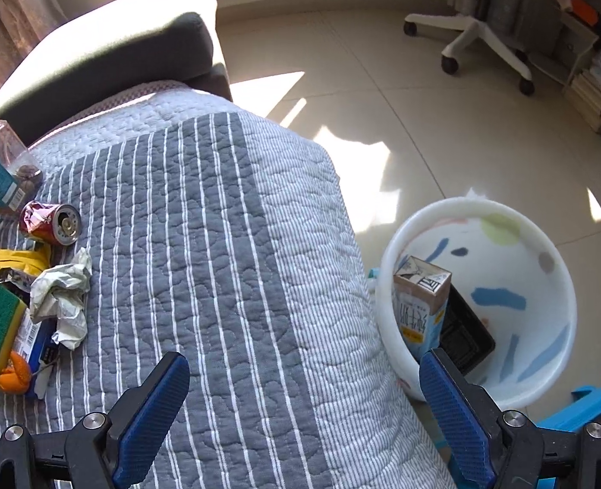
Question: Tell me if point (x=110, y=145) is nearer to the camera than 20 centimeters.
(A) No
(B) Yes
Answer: (A) No

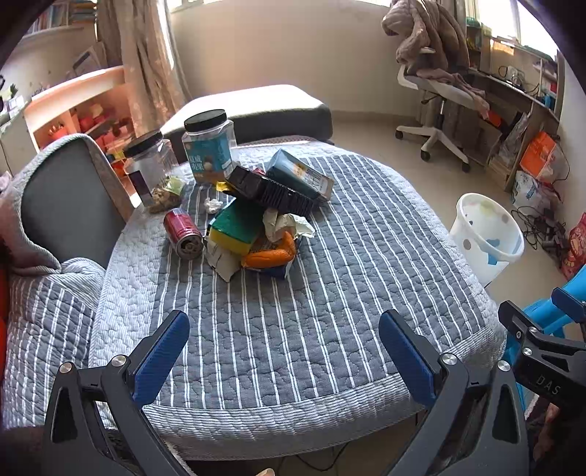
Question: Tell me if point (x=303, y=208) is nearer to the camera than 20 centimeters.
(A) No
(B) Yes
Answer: (A) No

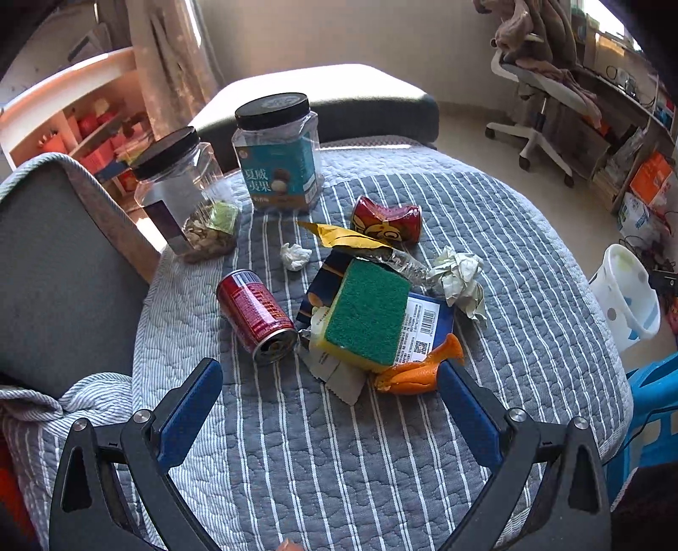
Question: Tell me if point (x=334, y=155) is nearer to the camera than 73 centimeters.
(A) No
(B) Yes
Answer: (B) Yes

